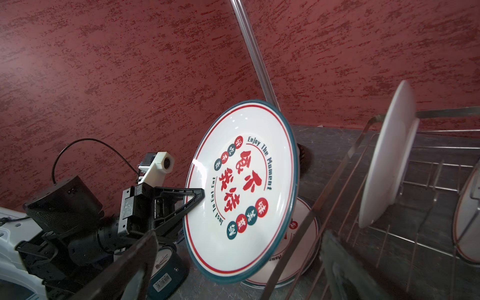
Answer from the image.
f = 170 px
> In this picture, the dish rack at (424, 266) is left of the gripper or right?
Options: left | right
right
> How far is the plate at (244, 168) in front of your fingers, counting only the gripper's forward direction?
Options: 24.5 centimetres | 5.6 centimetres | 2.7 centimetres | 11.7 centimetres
11.7 centimetres
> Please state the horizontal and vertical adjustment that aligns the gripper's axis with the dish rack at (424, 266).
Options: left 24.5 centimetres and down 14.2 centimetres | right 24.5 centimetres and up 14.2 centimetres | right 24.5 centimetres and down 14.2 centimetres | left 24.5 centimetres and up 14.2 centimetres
right 24.5 centimetres and down 14.2 centimetres
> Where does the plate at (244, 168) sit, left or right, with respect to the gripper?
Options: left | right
right
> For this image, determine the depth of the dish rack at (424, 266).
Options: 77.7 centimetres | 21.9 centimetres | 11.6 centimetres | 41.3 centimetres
21.9 centimetres
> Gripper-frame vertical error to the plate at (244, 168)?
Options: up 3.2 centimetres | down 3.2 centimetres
down 3.2 centimetres
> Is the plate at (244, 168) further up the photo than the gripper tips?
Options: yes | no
yes
